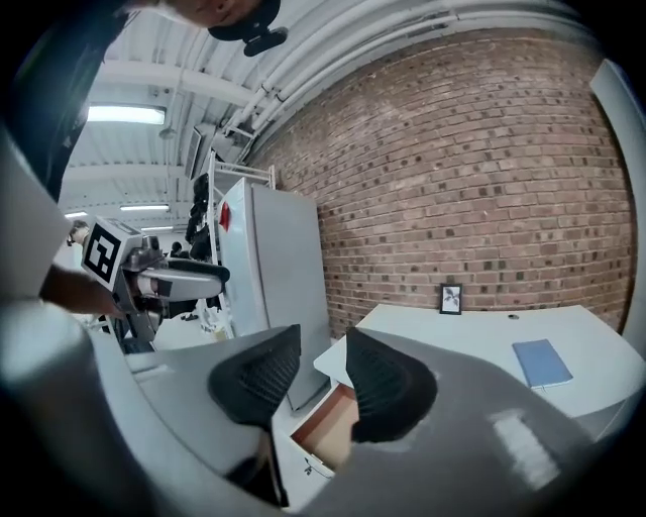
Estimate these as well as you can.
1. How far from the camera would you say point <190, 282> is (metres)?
About 0.133 metres from the camera.
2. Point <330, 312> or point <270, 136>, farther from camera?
I think point <270, 136>.
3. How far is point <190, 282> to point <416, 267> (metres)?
approx 0.873 metres
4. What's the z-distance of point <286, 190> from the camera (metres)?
Its depth is about 1.350 metres.
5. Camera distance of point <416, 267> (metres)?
Somewhere near 0.731 metres.
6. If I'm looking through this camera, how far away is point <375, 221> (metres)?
0.852 metres.
